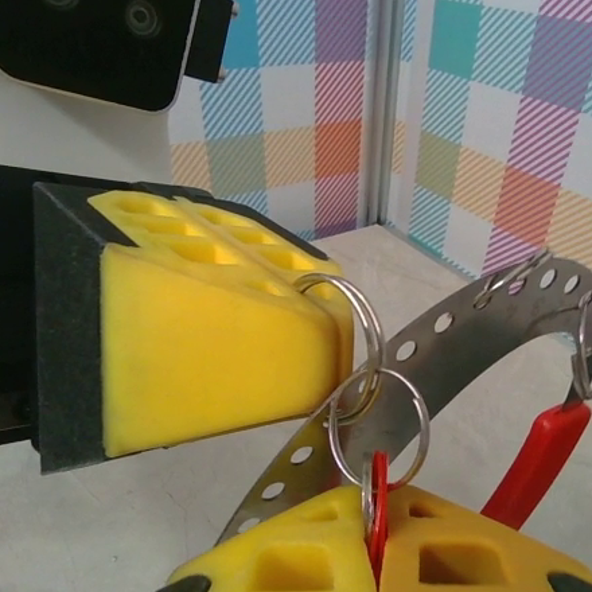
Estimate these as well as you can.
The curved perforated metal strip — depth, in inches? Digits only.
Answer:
4.3
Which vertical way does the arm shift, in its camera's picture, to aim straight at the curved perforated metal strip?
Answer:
up
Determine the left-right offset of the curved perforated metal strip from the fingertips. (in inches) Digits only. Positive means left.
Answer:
-0.6
